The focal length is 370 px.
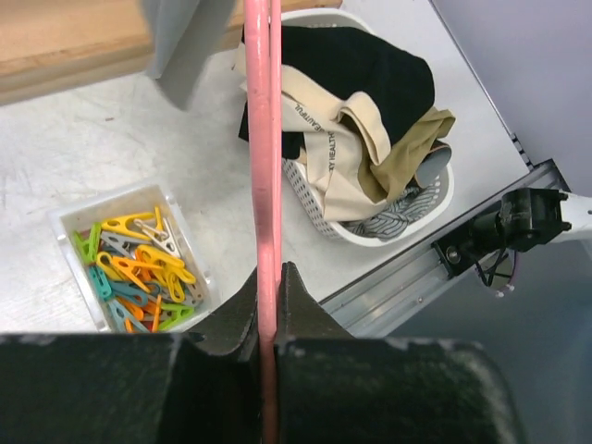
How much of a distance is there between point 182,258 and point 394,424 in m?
0.433

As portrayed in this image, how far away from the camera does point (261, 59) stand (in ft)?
0.224

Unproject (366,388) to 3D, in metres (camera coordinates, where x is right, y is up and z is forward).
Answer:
(0.006, -0.014, 0.030)

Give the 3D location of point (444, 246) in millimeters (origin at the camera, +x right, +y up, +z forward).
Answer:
(252, -34, 608)

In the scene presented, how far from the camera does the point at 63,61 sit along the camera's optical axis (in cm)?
42.4

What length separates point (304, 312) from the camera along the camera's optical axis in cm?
9.0

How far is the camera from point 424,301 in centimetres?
57.6

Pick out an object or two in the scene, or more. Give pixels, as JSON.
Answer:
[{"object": "pink hanger", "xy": [262, 139]}]

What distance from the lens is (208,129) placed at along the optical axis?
521mm

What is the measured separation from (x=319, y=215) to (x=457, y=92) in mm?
467

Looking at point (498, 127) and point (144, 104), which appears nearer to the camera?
point (144, 104)

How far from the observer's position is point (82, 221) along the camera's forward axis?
38.8cm

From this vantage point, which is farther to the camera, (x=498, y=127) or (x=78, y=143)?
(x=498, y=127)

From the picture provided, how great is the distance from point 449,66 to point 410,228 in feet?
1.488

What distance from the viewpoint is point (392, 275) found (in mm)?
568

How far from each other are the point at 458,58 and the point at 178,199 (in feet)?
2.173

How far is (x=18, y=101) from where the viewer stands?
1.443 ft

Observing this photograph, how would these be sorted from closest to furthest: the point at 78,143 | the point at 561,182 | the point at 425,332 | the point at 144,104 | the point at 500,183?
1. the point at 78,143
2. the point at 144,104
3. the point at 425,332
4. the point at 500,183
5. the point at 561,182
